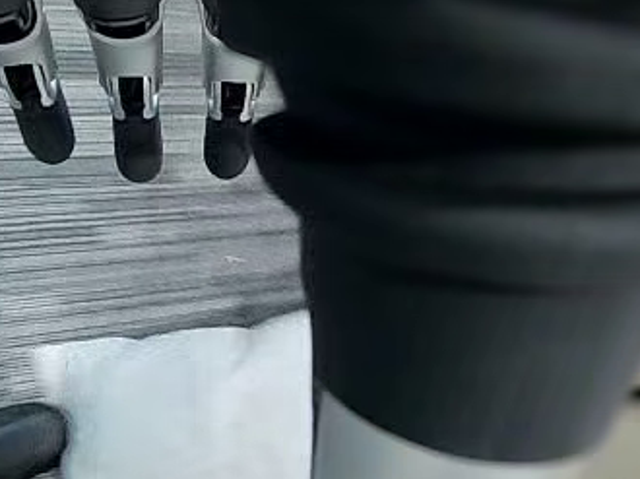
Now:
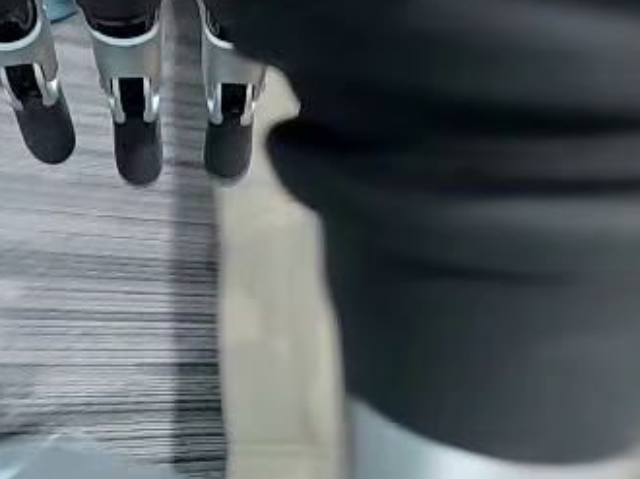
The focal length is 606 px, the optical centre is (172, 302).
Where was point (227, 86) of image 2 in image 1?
on the gripper
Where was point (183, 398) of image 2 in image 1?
hidden
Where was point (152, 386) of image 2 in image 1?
hidden
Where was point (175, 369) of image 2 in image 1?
hidden
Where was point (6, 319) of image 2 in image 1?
hidden
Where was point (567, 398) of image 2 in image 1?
on the gripper
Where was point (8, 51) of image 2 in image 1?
on the gripper
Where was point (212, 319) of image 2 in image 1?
hidden
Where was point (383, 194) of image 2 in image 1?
on the gripper
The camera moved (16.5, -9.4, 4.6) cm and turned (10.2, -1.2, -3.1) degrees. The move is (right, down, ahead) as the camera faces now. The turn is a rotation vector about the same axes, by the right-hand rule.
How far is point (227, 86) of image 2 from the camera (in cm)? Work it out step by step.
Same point in image 1: it moves with the camera, so can't triangulate
Estimated depth: about 15.3 cm
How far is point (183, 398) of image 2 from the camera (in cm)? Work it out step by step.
Same point in image 1: hidden, so can't triangulate
Estimated depth: about 65.0 cm
